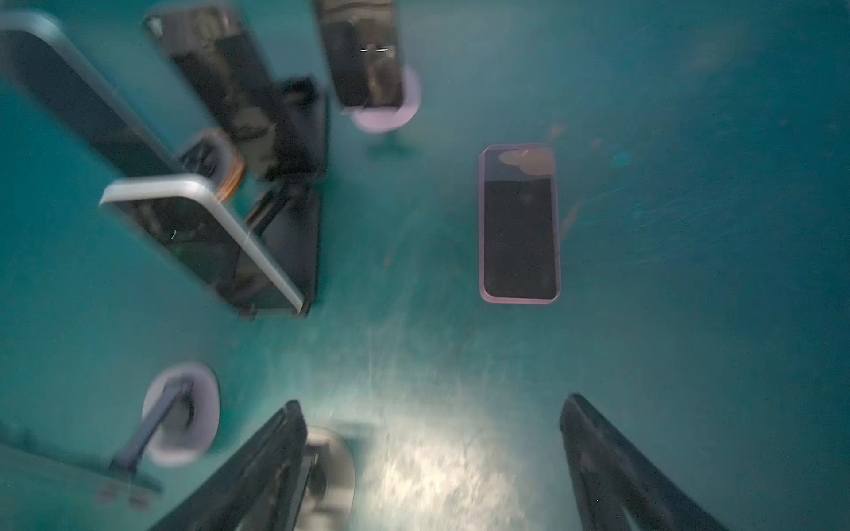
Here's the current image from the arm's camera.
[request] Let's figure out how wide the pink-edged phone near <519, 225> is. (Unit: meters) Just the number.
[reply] 0.076
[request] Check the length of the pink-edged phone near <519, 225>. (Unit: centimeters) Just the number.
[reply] 15.4
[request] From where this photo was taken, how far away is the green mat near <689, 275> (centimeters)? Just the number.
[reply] 26.7
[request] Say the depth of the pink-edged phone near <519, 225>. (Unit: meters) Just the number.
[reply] 0.293
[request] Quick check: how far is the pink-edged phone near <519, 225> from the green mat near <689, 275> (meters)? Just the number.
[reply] 0.154
